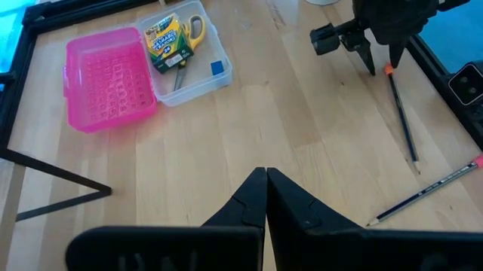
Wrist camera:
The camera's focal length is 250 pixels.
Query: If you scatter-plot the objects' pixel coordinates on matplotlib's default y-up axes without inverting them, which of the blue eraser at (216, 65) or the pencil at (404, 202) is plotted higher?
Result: the pencil
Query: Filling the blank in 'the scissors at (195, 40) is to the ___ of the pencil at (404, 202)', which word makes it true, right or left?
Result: left
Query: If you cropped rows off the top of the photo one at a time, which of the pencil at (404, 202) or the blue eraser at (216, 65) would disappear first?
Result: the blue eraser
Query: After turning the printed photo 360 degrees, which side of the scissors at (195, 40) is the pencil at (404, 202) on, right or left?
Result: right
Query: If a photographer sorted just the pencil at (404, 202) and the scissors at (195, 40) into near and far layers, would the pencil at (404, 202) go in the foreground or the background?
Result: the foreground
